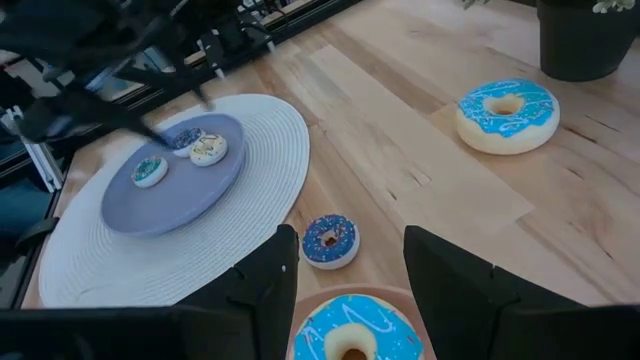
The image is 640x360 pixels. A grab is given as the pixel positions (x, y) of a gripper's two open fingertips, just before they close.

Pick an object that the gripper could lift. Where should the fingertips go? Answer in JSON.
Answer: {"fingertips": [[297, 266], [368, 225]]}

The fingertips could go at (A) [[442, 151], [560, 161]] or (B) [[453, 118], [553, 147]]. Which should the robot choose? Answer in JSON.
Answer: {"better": "B", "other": "slips"}

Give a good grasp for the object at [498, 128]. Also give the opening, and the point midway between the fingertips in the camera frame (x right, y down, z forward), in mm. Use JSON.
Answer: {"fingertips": [[451, 124], [563, 126]], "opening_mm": 90, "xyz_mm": [167, -52, 296]}

